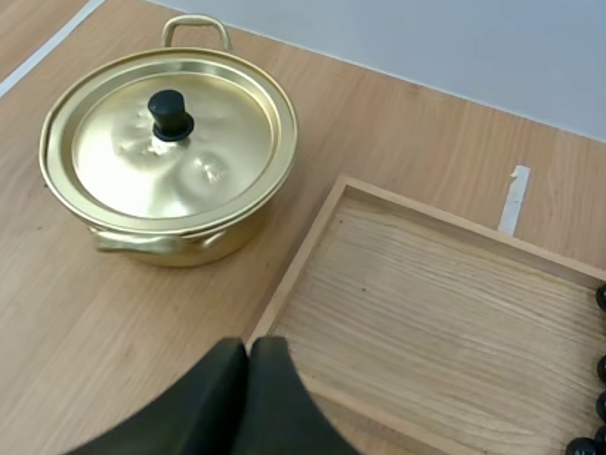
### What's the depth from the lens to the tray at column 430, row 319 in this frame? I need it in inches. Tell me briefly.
Somewhere near 15.1 in.

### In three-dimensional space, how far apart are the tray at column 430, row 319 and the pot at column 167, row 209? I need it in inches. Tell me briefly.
7.3 in or so.

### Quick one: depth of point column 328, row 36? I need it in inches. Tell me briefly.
Looks like 20.7 in.

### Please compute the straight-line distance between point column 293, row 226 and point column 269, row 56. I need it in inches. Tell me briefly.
That's roughly 7.7 in.

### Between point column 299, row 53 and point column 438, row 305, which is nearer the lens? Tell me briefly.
Should be point column 438, row 305.

